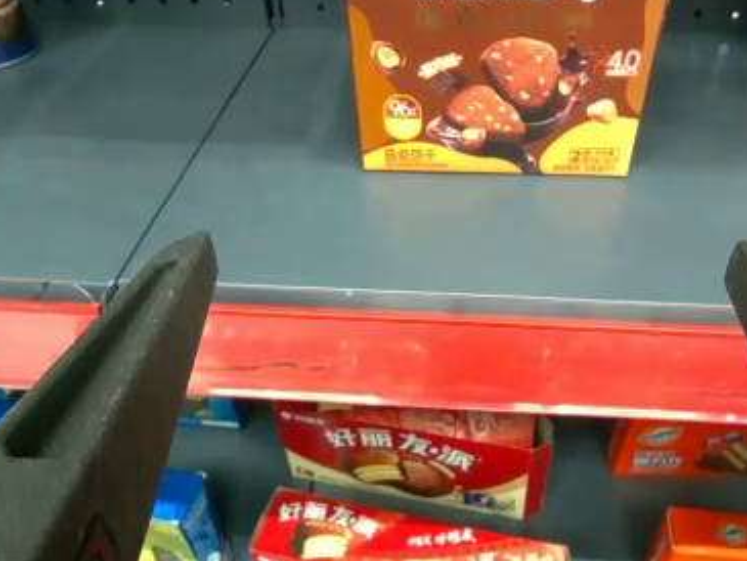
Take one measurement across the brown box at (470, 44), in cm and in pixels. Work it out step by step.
Actual size ~ 13.6 cm
Endpoints: (350, 44), (657, 44)
Size in pixels = 657 - 350 = 307 px
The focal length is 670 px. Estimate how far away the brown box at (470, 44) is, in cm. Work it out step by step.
Depth = focal length * actual size / size in pixels = 670 * 13.6 / 307 = 29.7 cm
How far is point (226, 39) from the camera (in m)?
0.496
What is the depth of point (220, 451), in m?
0.716
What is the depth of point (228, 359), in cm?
28.9
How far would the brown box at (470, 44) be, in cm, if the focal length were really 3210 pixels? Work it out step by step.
Depth = focal length * actual size / size in pixels = 3210 * 13.6 / 307 = 142.2 cm
